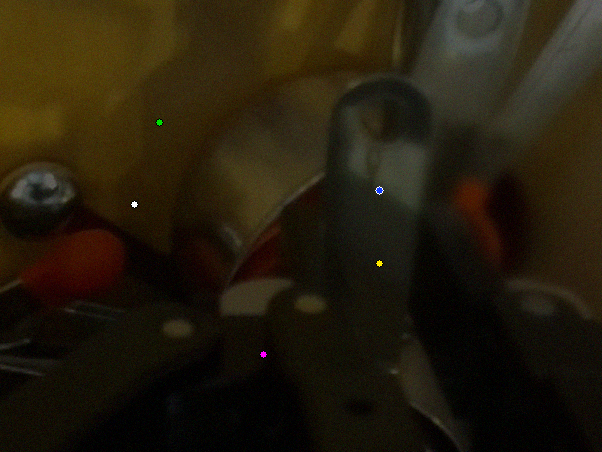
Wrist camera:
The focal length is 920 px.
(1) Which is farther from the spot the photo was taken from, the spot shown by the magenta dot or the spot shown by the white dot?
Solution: spot shown by the white dot
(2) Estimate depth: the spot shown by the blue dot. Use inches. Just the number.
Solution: 5.8
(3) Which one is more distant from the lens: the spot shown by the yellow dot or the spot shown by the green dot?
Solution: spot shown by the green dot
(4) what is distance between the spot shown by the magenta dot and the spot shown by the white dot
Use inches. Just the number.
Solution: 4.8
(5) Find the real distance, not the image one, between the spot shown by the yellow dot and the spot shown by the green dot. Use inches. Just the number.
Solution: 3.7
